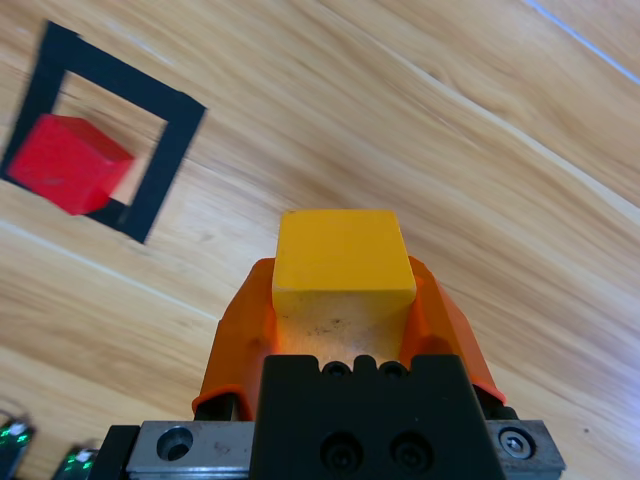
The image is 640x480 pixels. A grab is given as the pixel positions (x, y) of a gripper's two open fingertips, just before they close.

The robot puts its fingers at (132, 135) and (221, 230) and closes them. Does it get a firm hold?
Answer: No

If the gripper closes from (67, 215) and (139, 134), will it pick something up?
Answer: Yes

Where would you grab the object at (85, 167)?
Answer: [[24, 109], [143, 216]]

